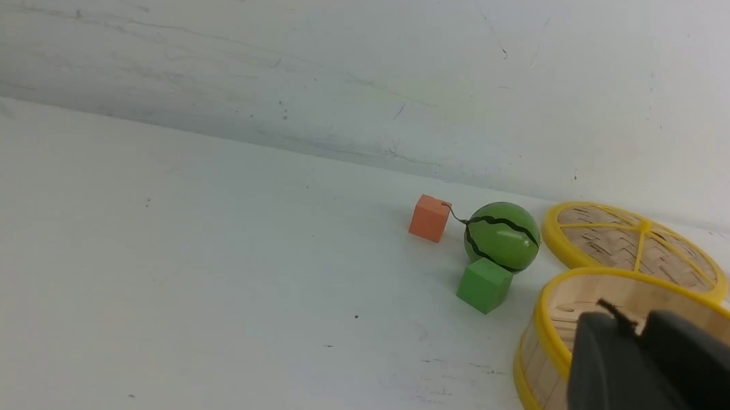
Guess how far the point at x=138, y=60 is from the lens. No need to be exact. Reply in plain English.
About 76 cm.
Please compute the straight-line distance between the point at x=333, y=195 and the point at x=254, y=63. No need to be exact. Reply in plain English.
Approximately 19 cm.
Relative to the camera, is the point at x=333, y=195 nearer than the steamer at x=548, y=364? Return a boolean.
false
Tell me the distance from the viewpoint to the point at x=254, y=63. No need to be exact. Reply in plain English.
Approximately 77 cm.
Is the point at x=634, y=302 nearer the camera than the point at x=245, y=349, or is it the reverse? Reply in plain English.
The point at x=245, y=349.
